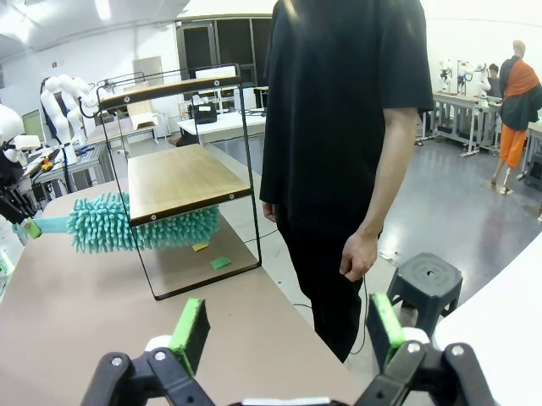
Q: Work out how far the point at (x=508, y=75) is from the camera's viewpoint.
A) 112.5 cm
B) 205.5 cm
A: B
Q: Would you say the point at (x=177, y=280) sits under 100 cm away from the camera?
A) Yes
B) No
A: A
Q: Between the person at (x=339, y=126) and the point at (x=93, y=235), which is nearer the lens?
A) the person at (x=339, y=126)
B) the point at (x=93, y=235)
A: B
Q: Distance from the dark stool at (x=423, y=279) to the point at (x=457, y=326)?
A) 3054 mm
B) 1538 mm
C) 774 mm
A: C
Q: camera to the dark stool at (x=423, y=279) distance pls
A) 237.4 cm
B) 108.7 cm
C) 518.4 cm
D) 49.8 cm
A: B
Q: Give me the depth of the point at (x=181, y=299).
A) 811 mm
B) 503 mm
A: B
